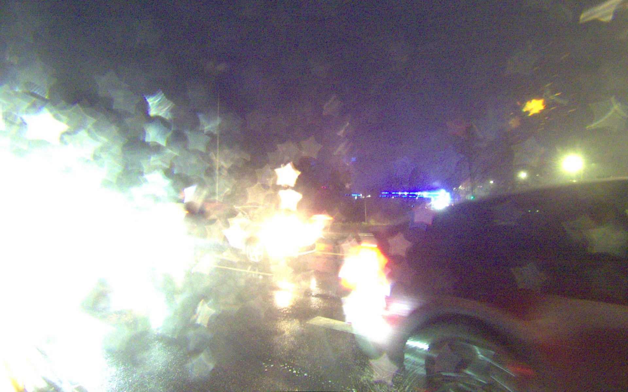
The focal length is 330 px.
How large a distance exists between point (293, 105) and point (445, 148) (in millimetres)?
32544

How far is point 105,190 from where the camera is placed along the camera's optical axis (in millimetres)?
72072

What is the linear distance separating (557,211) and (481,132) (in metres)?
32.4

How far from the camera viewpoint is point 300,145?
44.9 metres

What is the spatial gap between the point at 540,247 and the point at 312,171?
41520 millimetres

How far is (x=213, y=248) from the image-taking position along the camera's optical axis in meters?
8.52

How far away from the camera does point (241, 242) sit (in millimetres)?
7960

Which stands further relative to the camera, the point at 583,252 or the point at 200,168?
the point at 200,168

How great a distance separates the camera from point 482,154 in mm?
29105

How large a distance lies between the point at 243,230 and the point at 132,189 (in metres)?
56.8

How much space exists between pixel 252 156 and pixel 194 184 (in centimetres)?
1284

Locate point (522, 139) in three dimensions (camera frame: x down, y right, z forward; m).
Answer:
(-6.78, 27.15, 41.44)

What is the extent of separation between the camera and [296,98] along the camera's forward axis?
203 centimetres

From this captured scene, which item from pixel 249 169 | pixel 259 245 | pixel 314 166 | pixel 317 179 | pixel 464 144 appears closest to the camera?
pixel 259 245

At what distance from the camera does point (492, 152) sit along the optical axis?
29.9m

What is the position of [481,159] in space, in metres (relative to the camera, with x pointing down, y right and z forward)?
(-2.98, 14.88, 28.09)

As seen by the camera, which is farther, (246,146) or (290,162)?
(246,146)

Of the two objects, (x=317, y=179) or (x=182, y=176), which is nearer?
(x=317, y=179)

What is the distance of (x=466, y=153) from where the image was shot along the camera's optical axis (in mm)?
29784

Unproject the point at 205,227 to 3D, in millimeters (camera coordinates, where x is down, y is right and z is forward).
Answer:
(872, -2821, 8896)

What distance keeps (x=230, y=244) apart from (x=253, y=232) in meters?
0.94

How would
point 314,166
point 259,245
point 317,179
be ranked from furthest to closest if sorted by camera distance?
1. point 314,166
2. point 317,179
3. point 259,245

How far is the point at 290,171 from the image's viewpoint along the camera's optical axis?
43.9 metres
